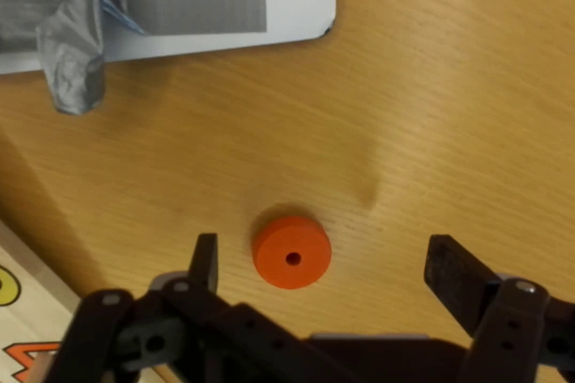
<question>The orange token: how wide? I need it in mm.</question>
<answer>It's about 38 mm across.</answer>
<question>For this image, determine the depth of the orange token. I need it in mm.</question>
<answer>Depth: 184 mm.</answer>
